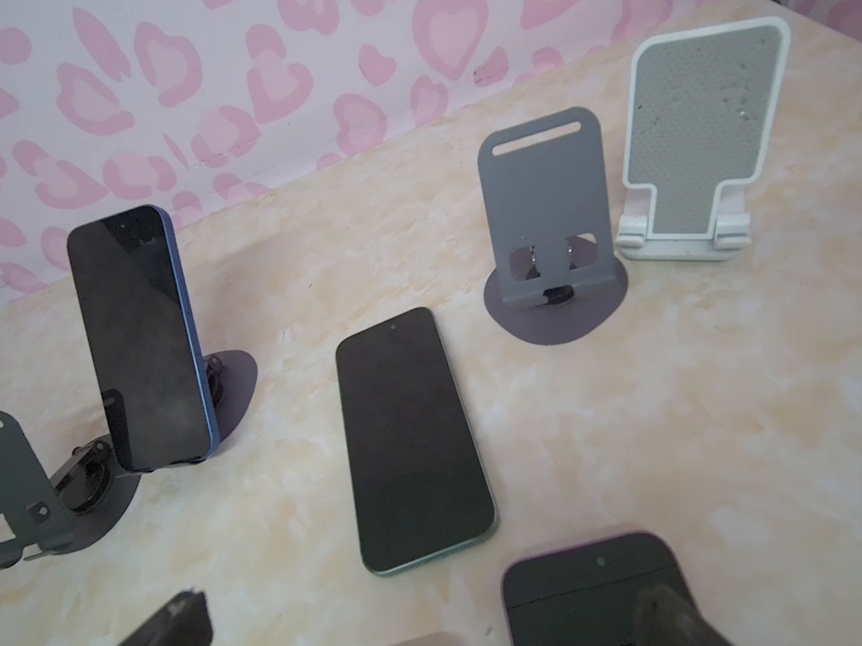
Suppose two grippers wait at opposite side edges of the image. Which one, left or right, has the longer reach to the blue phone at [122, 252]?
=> Right.
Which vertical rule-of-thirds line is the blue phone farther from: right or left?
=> Right.
